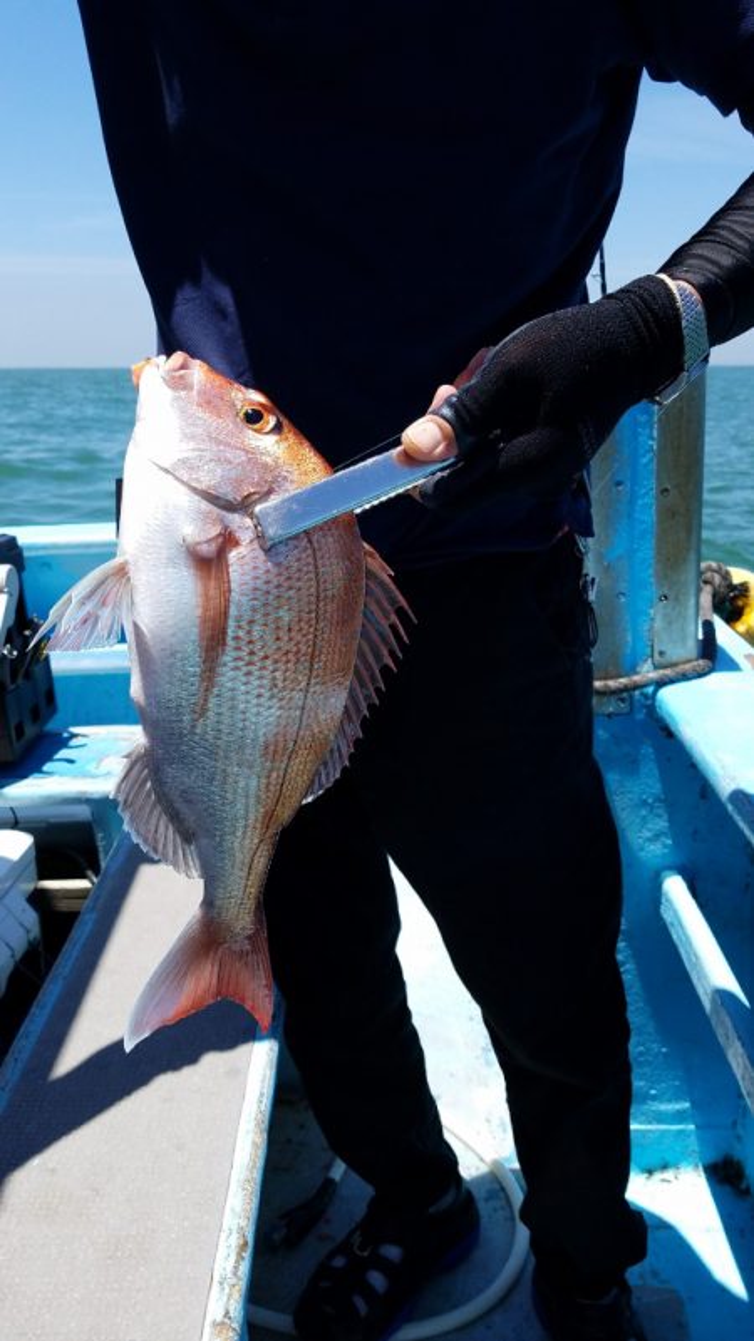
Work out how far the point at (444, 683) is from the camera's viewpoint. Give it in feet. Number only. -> 5.8
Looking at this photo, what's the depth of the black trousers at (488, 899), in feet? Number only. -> 6.0
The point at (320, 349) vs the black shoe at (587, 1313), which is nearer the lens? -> point at (320, 349)
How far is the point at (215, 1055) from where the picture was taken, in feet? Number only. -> 6.4
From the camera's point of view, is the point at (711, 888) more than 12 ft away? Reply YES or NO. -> NO
